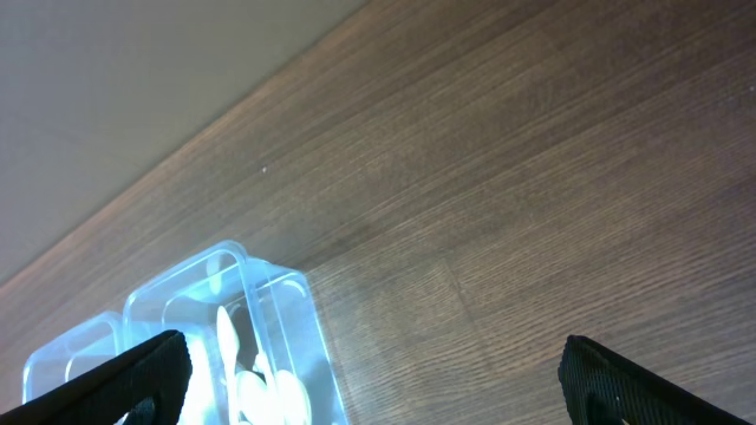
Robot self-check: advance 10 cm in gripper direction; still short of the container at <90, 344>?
Yes
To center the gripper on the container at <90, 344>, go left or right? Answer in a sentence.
Relative to the end effector, the container at <90, 344> falls on the left.
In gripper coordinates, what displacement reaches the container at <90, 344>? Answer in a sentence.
Using the gripper's own axes, the move from the fingertips to the container at <90, 344> is 26.8 cm to the left, 19.0 cm down and 19.8 cm forward.
